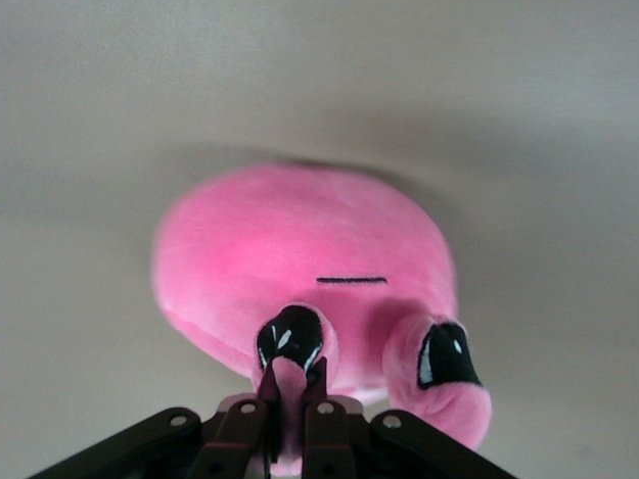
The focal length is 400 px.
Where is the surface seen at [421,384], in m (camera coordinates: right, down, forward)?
(0.041, 0.058, 0.157)

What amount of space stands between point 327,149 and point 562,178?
19.4cm

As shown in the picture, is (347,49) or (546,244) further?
(546,244)

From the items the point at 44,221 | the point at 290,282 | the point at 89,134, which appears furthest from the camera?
the point at 44,221

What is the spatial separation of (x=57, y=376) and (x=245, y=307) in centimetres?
31.4

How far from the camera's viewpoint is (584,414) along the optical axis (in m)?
0.42

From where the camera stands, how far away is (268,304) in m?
0.22

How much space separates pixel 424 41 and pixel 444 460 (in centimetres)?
27.7

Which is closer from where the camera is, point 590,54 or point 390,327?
point 390,327

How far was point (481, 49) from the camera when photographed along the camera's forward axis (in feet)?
0.94

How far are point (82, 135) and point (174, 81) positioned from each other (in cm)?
8.9

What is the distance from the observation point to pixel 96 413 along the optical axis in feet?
1.42

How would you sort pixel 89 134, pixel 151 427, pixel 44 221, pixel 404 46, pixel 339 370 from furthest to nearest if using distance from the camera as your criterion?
pixel 44 221 > pixel 89 134 > pixel 404 46 > pixel 339 370 > pixel 151 427

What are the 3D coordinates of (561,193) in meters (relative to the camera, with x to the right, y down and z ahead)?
(0.202, -0.038, 0.327)

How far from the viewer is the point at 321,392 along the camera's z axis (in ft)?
0.43

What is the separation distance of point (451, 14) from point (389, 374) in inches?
9.78

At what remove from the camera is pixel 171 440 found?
103mm

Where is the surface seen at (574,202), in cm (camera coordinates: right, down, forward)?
(21.4, -3.1, 33.0)

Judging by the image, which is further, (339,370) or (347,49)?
(347,49)

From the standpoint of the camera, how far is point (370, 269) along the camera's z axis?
0.22 metres

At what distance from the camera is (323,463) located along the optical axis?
0.09 metres

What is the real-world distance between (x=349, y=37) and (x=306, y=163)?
9.7 cm

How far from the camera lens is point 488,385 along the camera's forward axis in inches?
16.11
